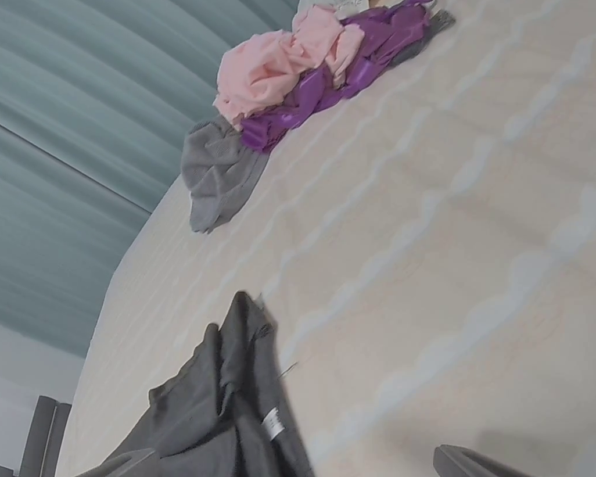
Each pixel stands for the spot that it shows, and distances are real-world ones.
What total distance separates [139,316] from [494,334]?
2.085 feet

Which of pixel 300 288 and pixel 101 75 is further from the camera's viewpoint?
pixel 101 75

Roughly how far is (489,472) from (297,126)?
44.8 centimetres

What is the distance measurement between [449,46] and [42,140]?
1851 mm

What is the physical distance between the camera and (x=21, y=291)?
5.587 feet

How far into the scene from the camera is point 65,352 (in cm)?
207.7

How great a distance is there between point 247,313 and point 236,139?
299 mm

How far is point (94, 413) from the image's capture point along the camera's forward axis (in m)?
0.522

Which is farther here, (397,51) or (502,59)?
(397,51)

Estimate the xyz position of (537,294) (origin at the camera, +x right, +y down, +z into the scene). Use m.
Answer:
(0.104, 0.019, 0.109)

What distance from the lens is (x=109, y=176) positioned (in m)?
1.521

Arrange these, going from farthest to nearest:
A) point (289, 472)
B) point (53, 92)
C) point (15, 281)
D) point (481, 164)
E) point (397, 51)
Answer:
point (15, 281) > point (53, 92) > point (397, 51) > point (481, 164) > point (289, 472)

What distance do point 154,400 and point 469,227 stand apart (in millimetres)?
322

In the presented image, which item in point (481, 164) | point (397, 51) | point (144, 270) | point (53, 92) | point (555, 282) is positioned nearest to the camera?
point (555, 282)

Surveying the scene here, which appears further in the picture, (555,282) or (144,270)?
(144,270)

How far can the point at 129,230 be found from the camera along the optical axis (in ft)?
5.634

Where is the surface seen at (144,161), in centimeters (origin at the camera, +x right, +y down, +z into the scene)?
(-81.8, -44.3, 153.8)

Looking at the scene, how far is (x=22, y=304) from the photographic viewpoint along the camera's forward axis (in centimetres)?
175.2

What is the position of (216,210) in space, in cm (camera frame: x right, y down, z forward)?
(-11.5, -4.2, 42.5)

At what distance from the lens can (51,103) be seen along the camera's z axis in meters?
1.236

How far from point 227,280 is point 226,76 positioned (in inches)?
12.04

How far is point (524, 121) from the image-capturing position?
162mm

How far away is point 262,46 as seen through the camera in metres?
0.392
